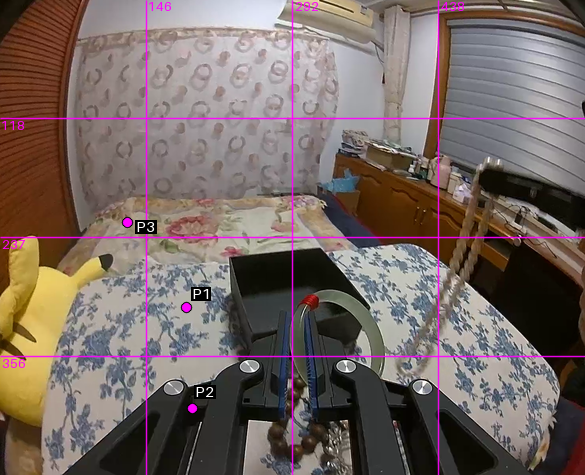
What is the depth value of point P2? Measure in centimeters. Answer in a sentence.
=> Point P2 lies at roughly 5.8 cm from the camera.
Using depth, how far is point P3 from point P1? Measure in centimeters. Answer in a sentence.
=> The vector from point P3 to point P1 has a length of 99.3 cm.
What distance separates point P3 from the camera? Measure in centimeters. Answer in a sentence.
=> In this image, the depth of point P3 is roughly 99.8 cm.
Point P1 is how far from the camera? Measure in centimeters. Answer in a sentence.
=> From the look of it, point P1 is 28.6 cm from the camera.
